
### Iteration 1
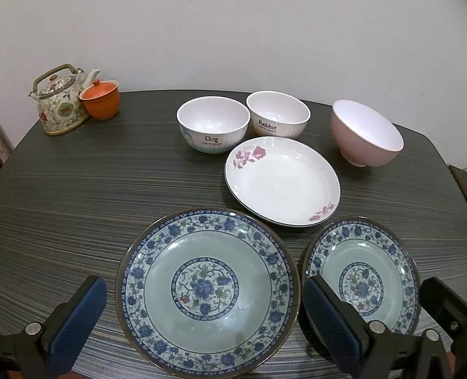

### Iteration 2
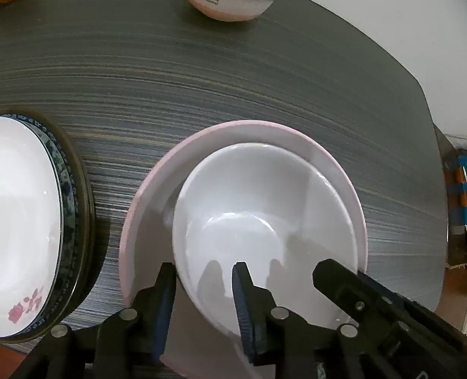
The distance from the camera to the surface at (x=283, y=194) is 16.6 cm.
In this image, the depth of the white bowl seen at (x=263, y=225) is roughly 17.4 cm.
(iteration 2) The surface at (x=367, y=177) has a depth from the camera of 25.4 cm.
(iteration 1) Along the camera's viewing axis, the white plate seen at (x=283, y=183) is 34.9 cm out.
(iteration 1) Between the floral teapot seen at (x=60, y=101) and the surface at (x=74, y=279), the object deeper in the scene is the floral teapot seen at (x=60, y=101).
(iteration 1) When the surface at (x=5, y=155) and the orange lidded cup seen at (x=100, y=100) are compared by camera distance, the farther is the surface at (x=5, y=155).
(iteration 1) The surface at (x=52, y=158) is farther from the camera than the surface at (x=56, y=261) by 12.5 cm.
